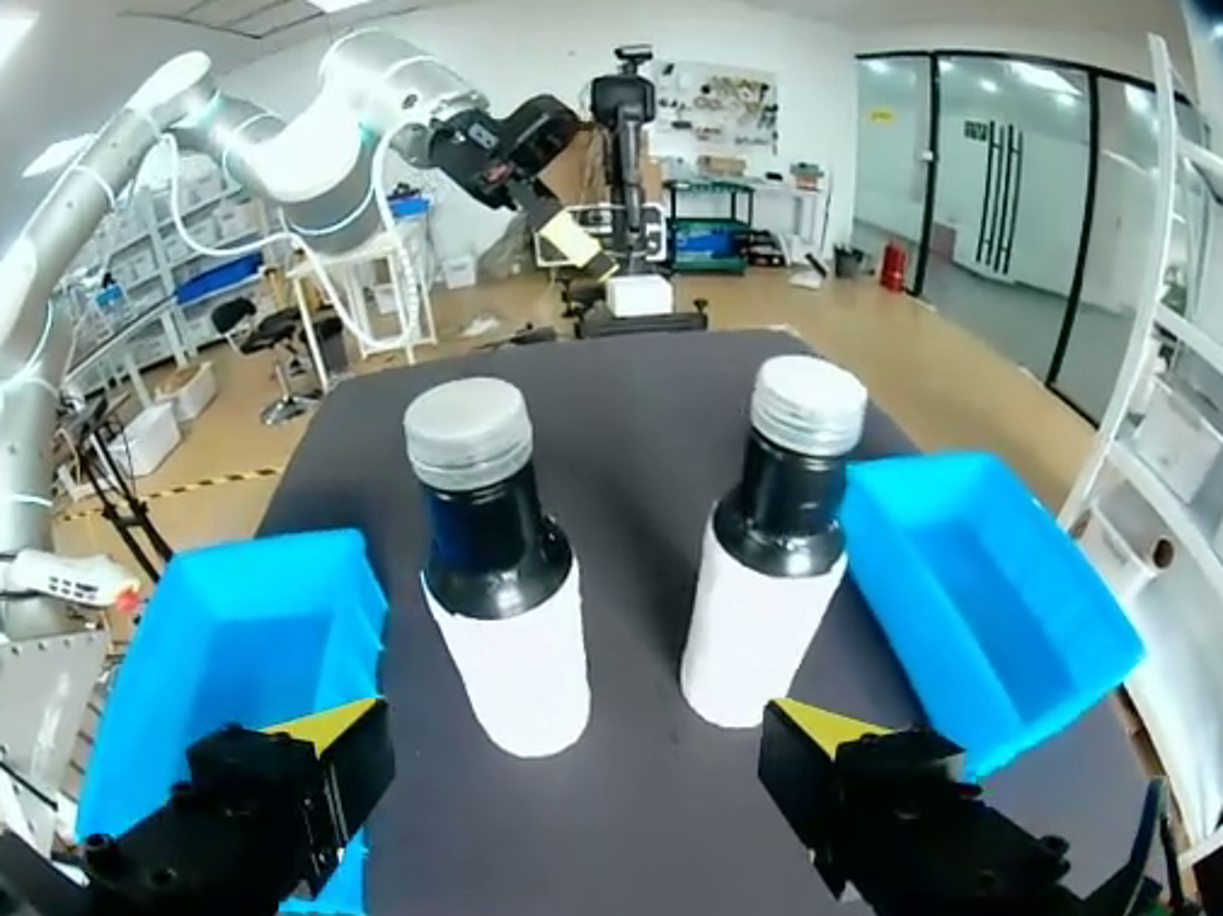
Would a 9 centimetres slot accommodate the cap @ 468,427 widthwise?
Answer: yes
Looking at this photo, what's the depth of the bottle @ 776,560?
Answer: around 18.7 centimetres
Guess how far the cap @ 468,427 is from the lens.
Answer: around 14.1 centimetres
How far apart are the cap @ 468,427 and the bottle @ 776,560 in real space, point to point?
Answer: around 12.1 centimetres
